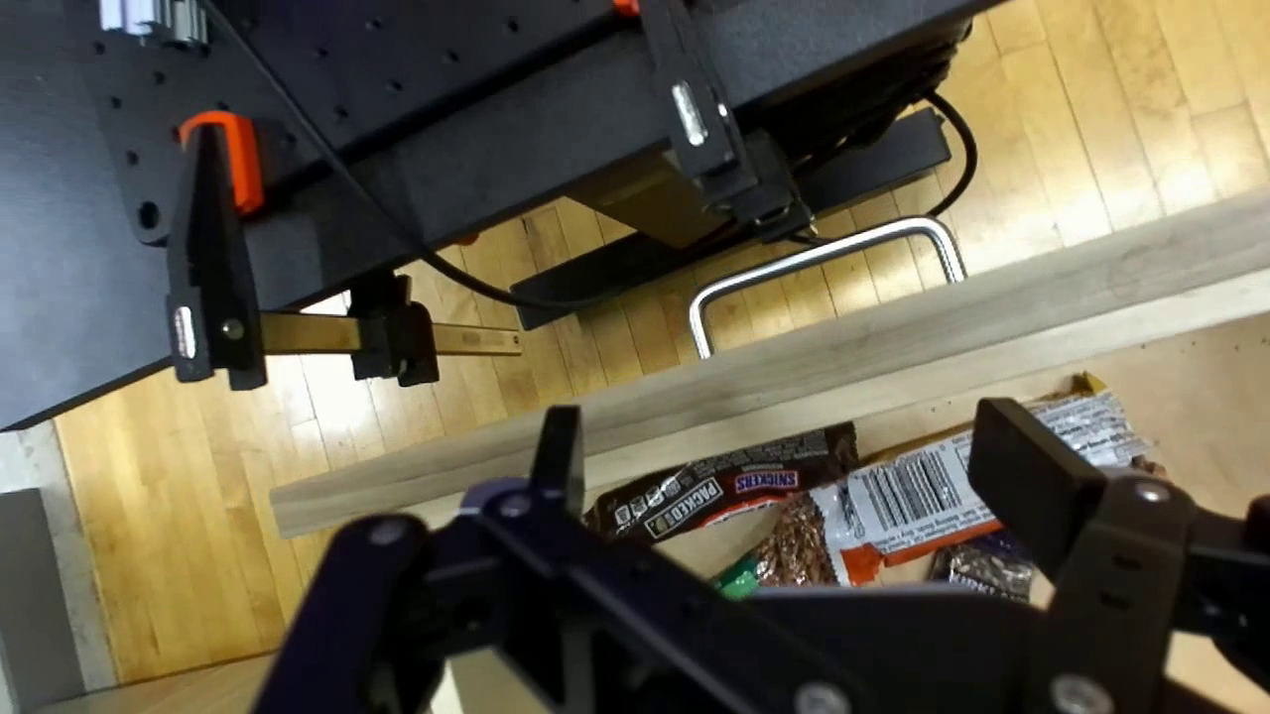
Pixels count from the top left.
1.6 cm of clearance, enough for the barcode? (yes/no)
No
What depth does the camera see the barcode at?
29.3 cm
